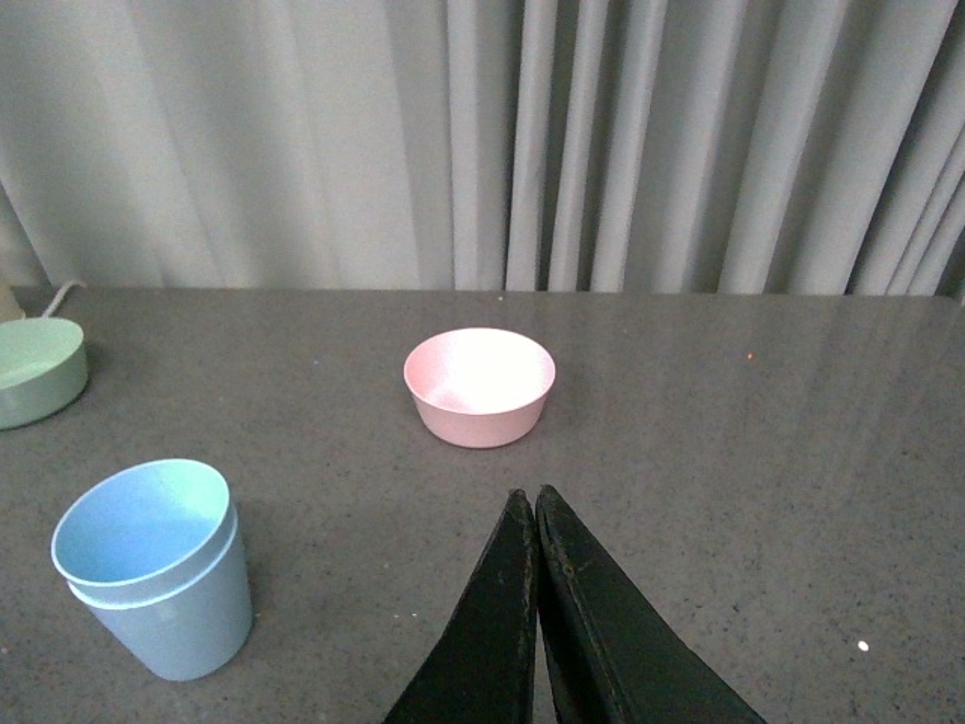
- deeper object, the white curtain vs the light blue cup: the white curtain
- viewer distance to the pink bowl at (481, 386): 0.525 metres
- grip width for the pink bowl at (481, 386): 0.113 metres
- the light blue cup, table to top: 0.093 metres
